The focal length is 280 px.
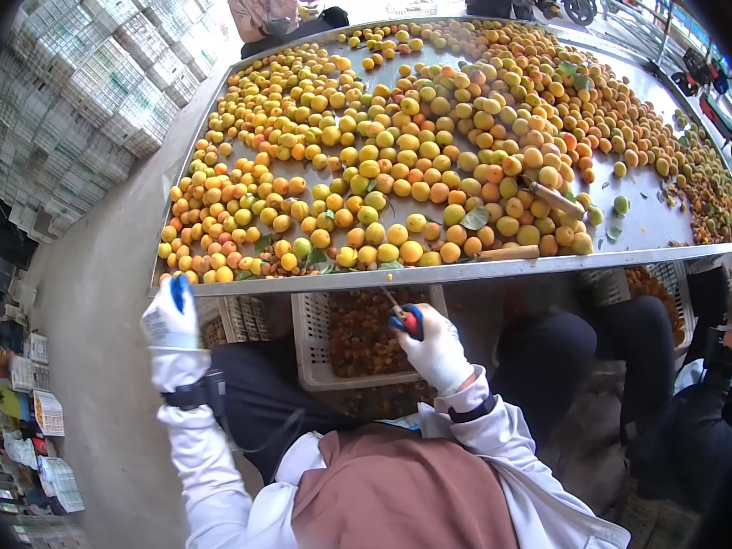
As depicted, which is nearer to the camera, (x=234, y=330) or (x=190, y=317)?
(x=190, y=317)

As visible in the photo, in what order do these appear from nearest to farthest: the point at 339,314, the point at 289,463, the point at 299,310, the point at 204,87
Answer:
the point at 289,463
the point at 299,310
the point at 339,314
the point at 204,87

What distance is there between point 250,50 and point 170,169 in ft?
2.195

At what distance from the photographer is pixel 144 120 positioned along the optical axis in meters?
1.287

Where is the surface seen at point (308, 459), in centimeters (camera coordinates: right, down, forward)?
(-9.6, 32.6, 40.7)

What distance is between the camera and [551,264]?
15.39 inches

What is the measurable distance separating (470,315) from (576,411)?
0.483 metres

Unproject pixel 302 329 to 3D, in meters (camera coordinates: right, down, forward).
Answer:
(-0.152, 0.133, 0.657)

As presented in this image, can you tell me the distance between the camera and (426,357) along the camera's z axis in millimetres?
351

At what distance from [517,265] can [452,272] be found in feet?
0.370

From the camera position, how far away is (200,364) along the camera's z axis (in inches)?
13.92

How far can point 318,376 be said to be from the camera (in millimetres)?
691

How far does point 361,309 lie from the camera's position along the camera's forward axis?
863 millimetres

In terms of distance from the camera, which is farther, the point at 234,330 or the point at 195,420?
the point at 234,330

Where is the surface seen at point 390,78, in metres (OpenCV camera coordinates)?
(0.083, -0.597, 0.700)

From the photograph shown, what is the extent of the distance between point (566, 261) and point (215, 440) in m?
0.629

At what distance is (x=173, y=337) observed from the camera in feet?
1.007

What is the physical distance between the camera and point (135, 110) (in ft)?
3.923

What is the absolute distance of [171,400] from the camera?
0.291 metres

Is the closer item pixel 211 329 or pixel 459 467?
pixel 459 467

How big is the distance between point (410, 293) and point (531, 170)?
488 mm

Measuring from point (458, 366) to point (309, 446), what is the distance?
0.300 metres

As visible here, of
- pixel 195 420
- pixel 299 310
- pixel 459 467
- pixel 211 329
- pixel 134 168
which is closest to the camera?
pixel 459 467
